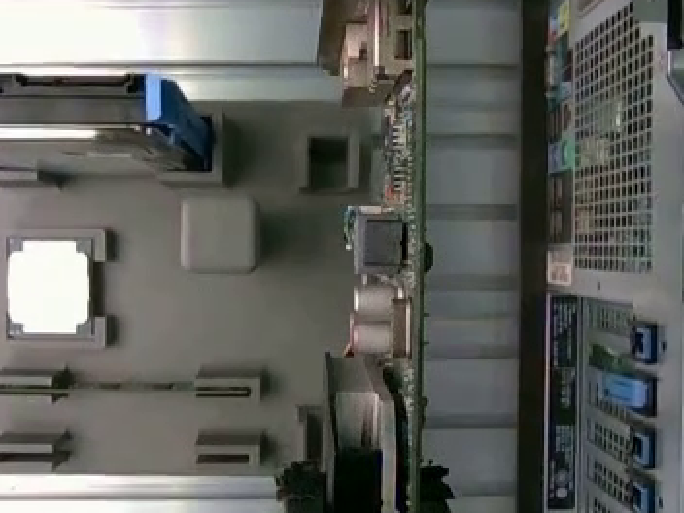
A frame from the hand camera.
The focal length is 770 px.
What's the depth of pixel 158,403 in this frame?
42.1 centimetres

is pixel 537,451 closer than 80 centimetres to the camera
yes

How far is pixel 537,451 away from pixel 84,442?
25.2 centimetres

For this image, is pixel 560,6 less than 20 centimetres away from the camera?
no

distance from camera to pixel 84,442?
42.1 centimetres

